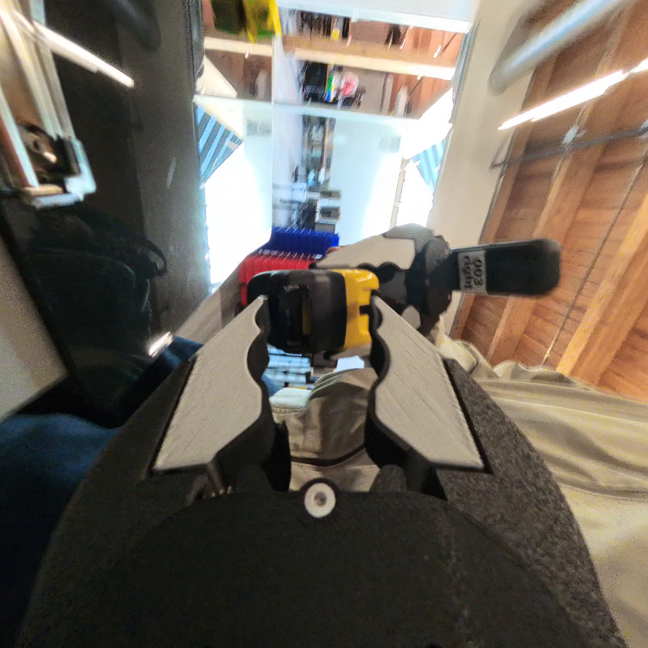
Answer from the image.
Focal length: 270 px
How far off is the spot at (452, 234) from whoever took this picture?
I'd say 156.0 in.

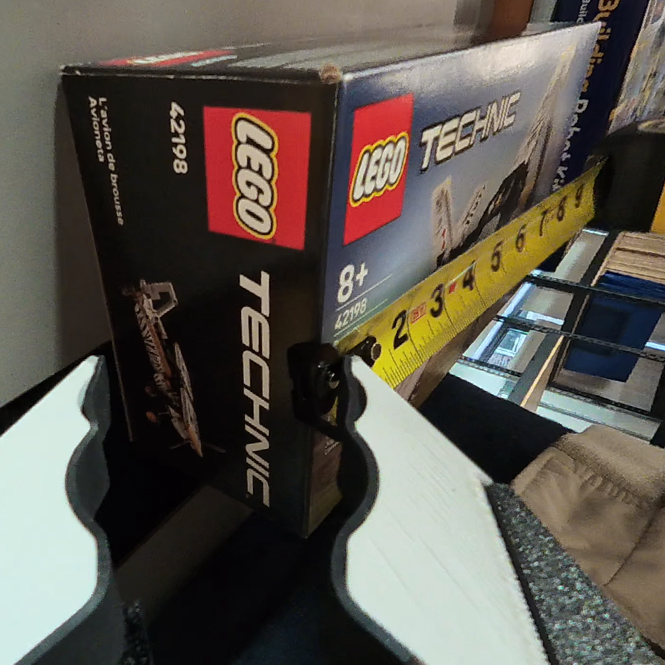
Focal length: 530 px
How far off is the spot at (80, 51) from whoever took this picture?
I'd say 6.2 in.

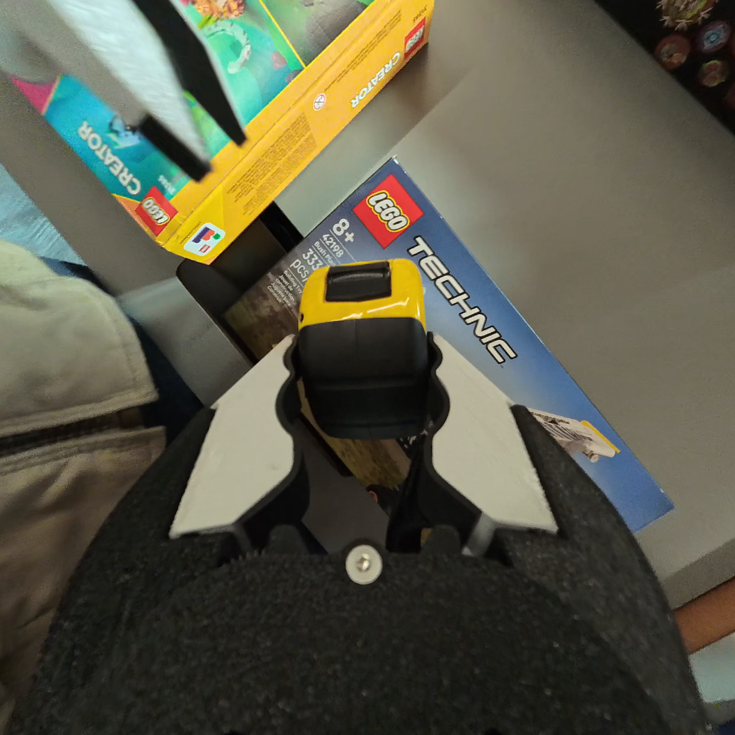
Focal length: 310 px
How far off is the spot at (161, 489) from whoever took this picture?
I'd say 2.7 in.

